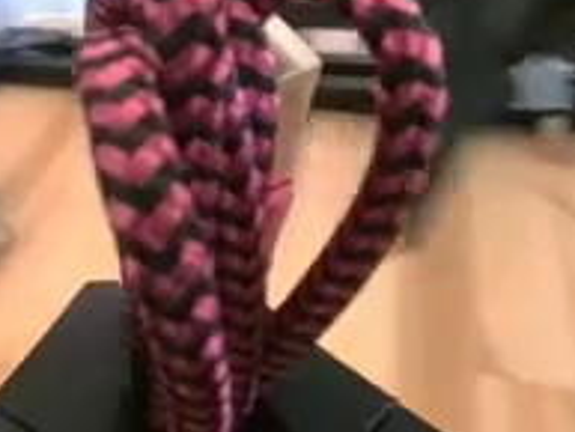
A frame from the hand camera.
What's farther from the viewpoint: pixel (341, 373) or pixel (52, 204)?
Answer:
Farther: pixel (52, 204)
the camera and pixel (302, 195) less than 100 cm apart?
Answer:
yes
Please tell me the depth of pixel (90, 221) as seen from the camera. Measure in centimetres.
Answer:
It's about 56.8 cm away.
